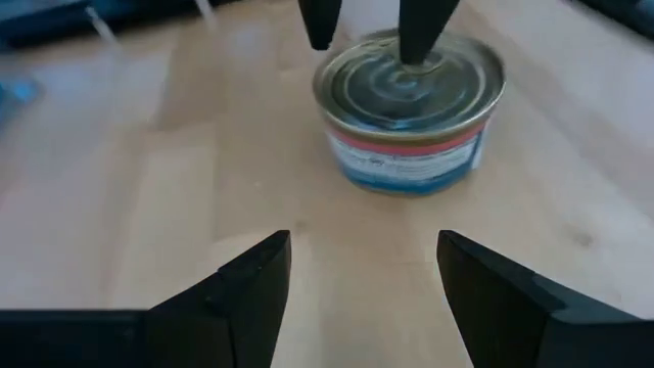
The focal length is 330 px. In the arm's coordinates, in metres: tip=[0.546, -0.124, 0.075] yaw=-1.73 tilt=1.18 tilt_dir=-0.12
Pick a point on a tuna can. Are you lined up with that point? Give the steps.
Tuna can: pixel (407, 116)
Where the gripper would land if it went straight down: (364, 328)
Error right in the picture: about 0.026 m
Error up in the picture: about 0.069 m
Picture right, in the arm's axes = (cos(yaw), sin(yaw)) = (cos(-1.73), sin(-1.73)) = (-0.159, -0.987)
Picture up, in the arm's axes = (-sin(yaw), cos(yaw)) = (0.987, -0.159)
Move = error right * picture right + error up * picture up = 0.026 * (-0.159, -0.987) + 0.069 * (0.987, -0.159) = (0.064, -0.037) m
Target = tip + move = (0.546, -0.124) + (0.064, -0.037) = (0.610, -0.161) m
Distance to move = sqrt(0.064^2 + (-0.037)^2) = 0.074 m
Lined up (within 0.02 m)? 0.074 >= 0.02, so no
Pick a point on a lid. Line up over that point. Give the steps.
Lid: pixel (393, 100)
Where the gripper would land if it went straight down: (364, 328)
Error right in the picture: about 0.022 m
Error up in the picture: about 0.080 m
Picture right, in the arm's axes = (cos(yaw), sin(yaw)) = (cos(-1.73), sin(-1.73)) = (-0.159, -0.987)
Picture up, in the arm's axes = (-sin(yaw), cos(yaw)) = (0.987, -0.159)
Move = error right * picture right + error up * picture up = 0.022 * (-0.159, -0.987) + 0.080 * (0.987, -0.159) = (0.075, -0.034) m
Target = tip + move = (0.546, -0.124) + (0.075, -0.034) = (0.621, -0.158) m
Distance to move = sqrt(0.075^2 + (-0.034)^2) = 0.082 m
Lined up already (within 0.02 m)? 0.082 >= 0.02, so no
